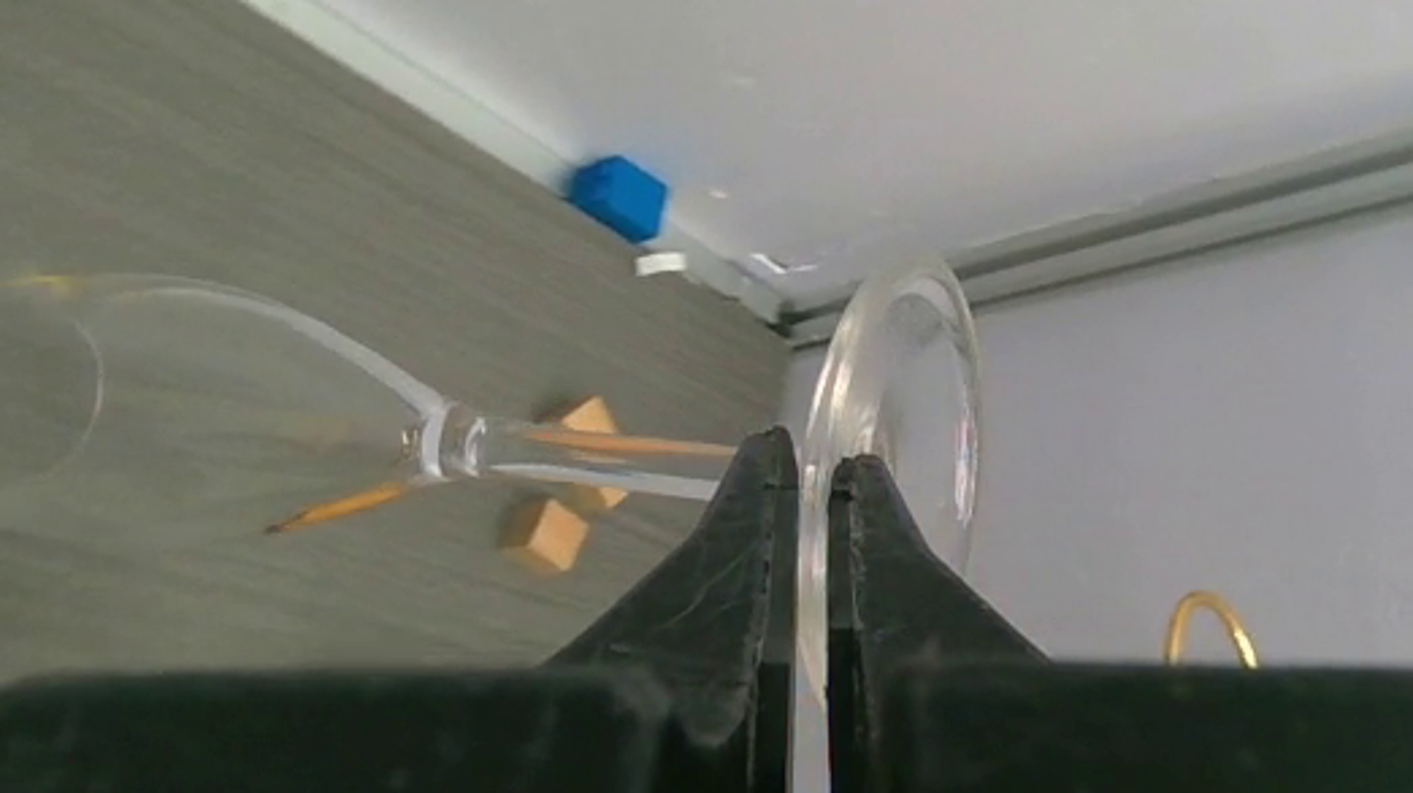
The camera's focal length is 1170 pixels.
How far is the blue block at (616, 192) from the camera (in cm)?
62.1
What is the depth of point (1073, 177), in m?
0.609
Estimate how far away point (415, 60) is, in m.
0.559
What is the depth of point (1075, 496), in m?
0.603
